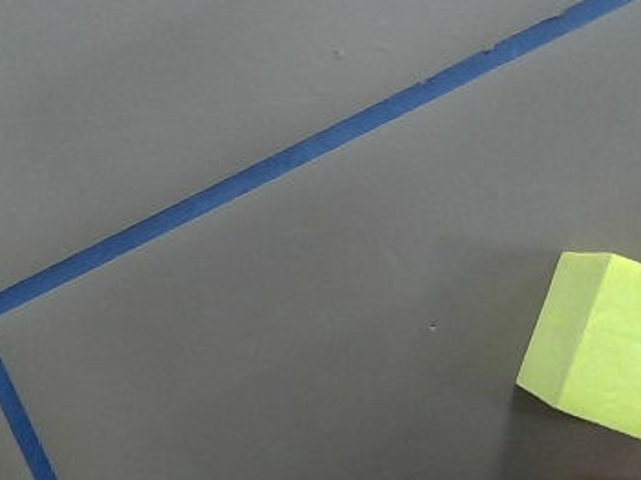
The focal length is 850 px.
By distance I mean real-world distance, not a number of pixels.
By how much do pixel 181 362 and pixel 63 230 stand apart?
0.266 feet

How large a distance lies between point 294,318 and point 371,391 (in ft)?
0.154

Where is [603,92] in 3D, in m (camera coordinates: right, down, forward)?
(0.124, -0.066, 0.390)

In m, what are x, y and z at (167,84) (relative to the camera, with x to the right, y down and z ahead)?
(-0.070, -0.071, 0.383)

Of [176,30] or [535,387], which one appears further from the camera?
[176,30]

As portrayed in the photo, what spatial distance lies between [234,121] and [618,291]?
0.574 feet

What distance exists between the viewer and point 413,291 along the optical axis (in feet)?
1.263

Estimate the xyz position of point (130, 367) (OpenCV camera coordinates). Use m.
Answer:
(-0.086, 0.058, 0.380)

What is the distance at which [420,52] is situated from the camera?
1.271 feet

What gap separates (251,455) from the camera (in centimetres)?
38.1

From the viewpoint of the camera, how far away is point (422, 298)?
15.16 inches

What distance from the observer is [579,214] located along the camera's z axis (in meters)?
0.388

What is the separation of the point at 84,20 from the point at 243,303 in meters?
0.149

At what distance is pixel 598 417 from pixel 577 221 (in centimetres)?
9.6

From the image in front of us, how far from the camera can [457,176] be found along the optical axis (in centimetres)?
38.7

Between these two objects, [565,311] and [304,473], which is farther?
[304,473]

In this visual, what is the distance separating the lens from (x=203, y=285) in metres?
0.382

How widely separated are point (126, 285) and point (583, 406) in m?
0.197

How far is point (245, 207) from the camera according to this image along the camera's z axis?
1.258 ft

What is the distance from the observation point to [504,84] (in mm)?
388
